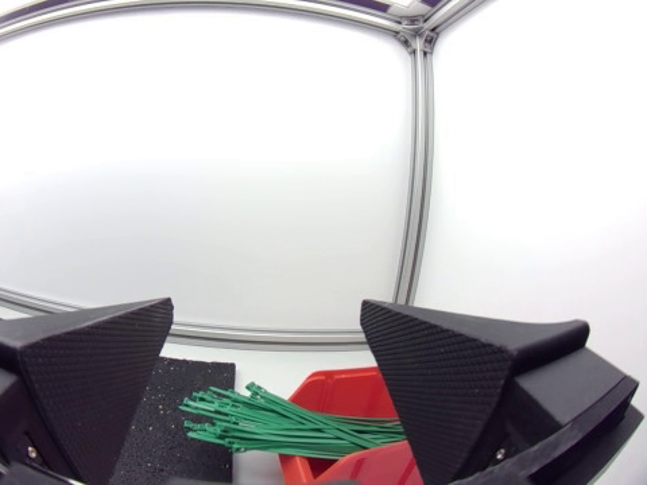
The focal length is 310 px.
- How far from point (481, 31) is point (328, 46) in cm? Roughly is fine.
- Just about 34 centimeters.
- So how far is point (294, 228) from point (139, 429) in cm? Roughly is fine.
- 47 centimeters or so.
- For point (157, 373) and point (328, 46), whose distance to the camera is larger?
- point (328, 46)
